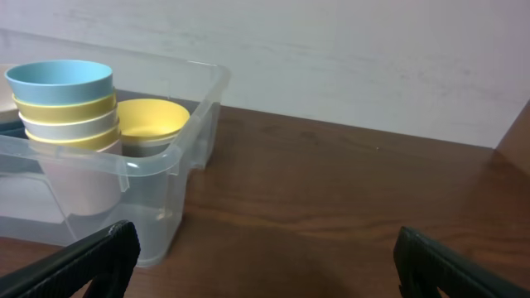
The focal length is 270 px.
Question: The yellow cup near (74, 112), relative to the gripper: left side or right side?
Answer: left

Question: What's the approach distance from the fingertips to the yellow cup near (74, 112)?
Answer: 136mm

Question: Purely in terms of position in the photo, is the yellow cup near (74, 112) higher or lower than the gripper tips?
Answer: higher

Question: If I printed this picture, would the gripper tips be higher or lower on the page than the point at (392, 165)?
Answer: lower

